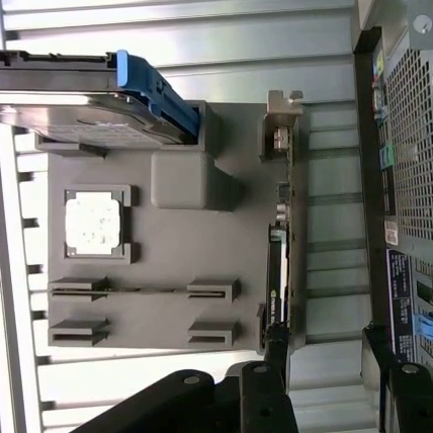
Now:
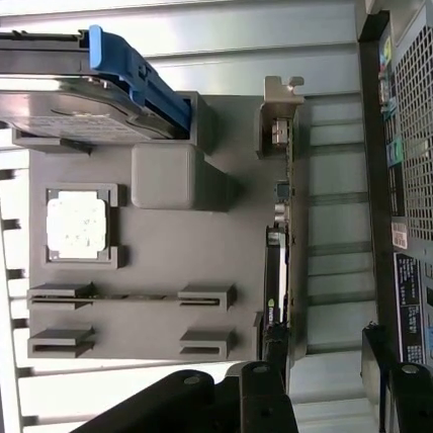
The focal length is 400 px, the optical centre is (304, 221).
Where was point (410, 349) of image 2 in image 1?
[401, 338]
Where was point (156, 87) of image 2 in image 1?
[170, 98]
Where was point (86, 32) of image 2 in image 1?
[113, 55]
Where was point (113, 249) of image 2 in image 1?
[127, 245]
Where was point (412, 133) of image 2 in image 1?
[401, 139]
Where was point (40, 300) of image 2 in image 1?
[60, 293]
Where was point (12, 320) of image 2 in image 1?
[32, 312]
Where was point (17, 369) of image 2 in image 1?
[36, 358]
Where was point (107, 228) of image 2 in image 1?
[121, 226]
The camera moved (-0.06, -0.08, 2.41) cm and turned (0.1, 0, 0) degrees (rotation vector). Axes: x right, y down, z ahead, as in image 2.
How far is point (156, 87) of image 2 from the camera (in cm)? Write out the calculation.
Match in image 1: (170, 98)
Lens distortion: small
Without the rotation = (170, 98) rotated by (-0.1, 0, 0) degrees = (170, 99)
Shift in x = 170 - 156 = 14 px
Pixels from centre = 170 - 304 = -134 px
Depth = (focal length × move right - pixels from centre × move ahead) / shift = (400 × (-0.06) - (-134) × 2.41) / 14 = (-24 - (-322.94)) / 14 = 298.94 / 14 = 21.4 cm
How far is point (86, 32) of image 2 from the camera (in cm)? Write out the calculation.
Match in image 1: (113, 55)
Lens distortion: small
Without the rotation = (113, 55) rotated by (-0.1, 0, 0) degrees = (113, 56)
Shift in x = 113 - 86 = 27 px
Pixels from centre = 113 - 304 = -191 px
Depth = (focal length × move right - pixels from centre × move ahead) / shift = (400 × (-0.06) - (-191) × 2.41) / 27 = (-24 - (-460.31)) / 27 = 436.31 / 27 = 16.2 cm
